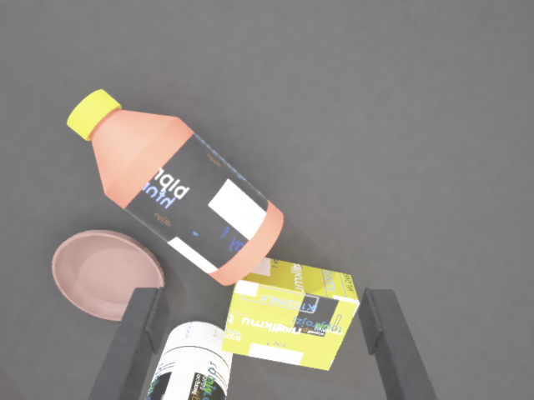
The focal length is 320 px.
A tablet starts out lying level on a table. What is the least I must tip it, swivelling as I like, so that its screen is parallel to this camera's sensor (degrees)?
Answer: 26
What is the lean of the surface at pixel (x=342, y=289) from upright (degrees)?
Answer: 0
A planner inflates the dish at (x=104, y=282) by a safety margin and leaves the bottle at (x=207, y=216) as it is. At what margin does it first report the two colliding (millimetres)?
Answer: 46
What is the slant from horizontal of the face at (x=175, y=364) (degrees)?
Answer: 90
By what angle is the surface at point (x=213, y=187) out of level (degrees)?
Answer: 50
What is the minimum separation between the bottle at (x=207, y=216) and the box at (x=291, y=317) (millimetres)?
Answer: 14
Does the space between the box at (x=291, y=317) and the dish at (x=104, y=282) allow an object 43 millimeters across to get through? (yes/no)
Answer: yes
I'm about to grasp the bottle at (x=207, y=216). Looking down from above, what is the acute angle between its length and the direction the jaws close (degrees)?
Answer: 44
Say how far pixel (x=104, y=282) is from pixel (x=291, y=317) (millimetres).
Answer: 173
